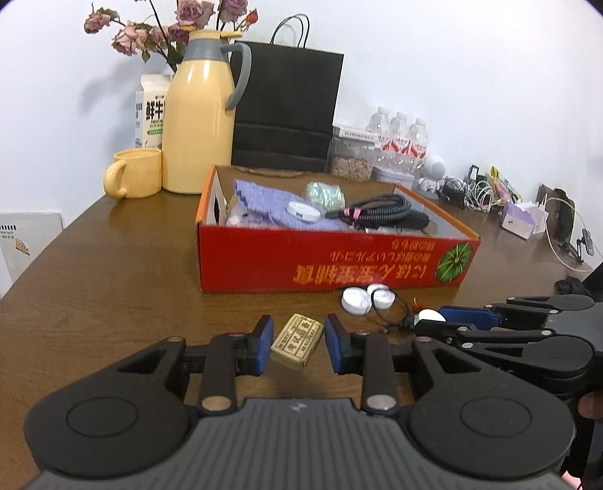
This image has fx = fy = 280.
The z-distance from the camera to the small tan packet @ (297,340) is 147 mm.
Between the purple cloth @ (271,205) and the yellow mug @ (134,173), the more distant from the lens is the yellow mug.
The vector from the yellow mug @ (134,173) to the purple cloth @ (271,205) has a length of 298 mm.
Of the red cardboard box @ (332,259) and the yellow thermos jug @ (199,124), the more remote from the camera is the yellow thermos jug.
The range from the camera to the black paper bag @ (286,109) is 580 mm.
